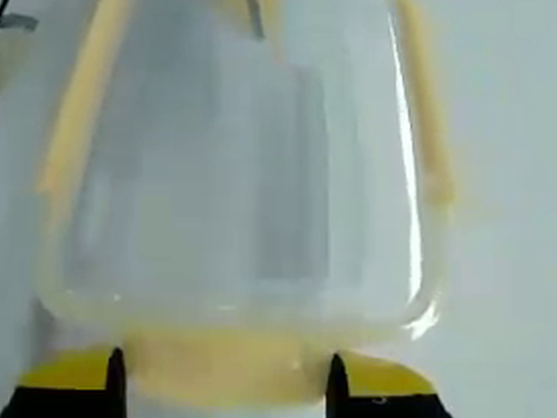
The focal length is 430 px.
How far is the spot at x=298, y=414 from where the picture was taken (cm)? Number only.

21.4

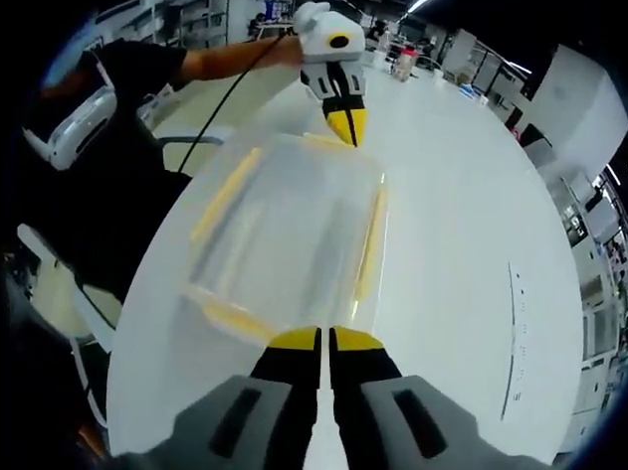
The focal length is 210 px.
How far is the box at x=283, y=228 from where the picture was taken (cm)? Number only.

25.4

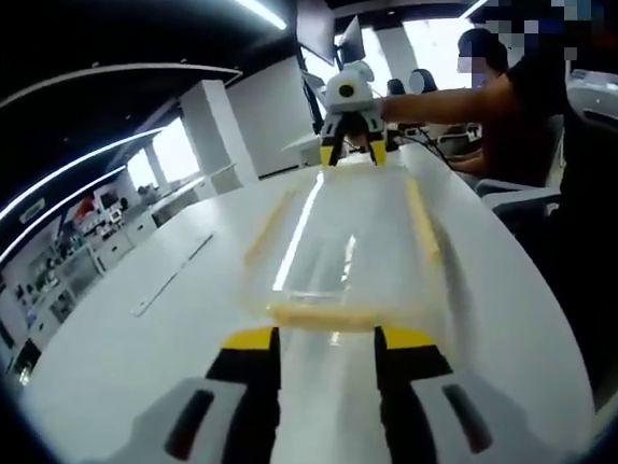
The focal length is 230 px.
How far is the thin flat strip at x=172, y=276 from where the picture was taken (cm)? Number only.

41.8

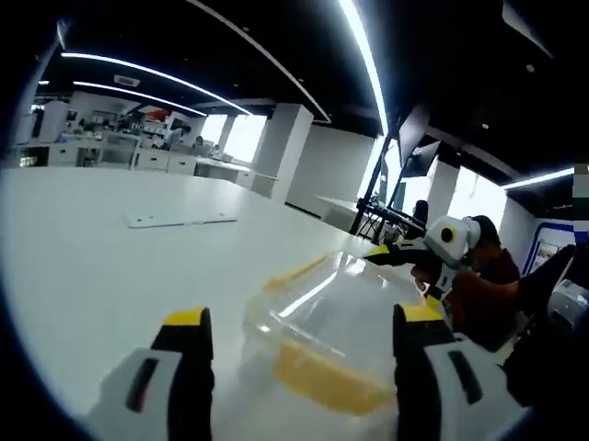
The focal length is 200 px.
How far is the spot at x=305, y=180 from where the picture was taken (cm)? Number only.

555.1

